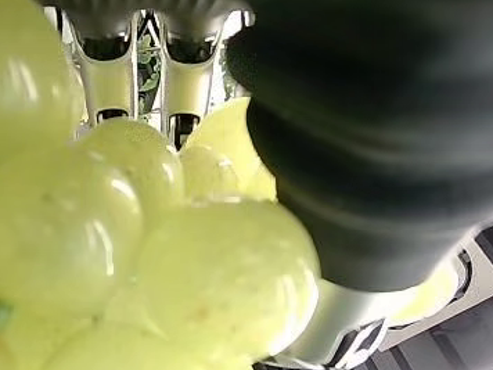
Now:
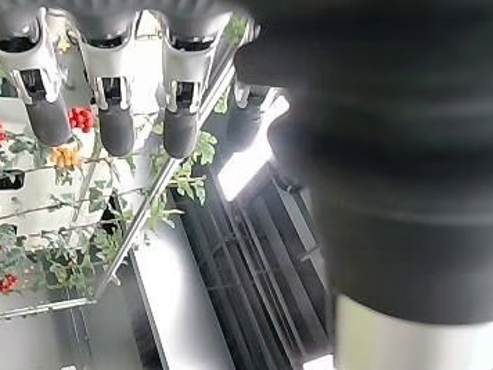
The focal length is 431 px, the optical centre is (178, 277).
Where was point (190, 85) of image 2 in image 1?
moved
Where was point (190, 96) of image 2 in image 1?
moved
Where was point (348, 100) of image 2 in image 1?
on the gripper
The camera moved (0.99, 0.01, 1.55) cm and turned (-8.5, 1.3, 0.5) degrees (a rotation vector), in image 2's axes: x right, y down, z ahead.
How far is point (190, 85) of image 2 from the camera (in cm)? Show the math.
Same point in image 1: it moved, so can't triangulate
Estimated depth ~ 14.8 cm
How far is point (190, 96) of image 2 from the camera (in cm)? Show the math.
Same point in image 1: it moved, so can't triangulate
Estimated depth ~ 15.4 cm
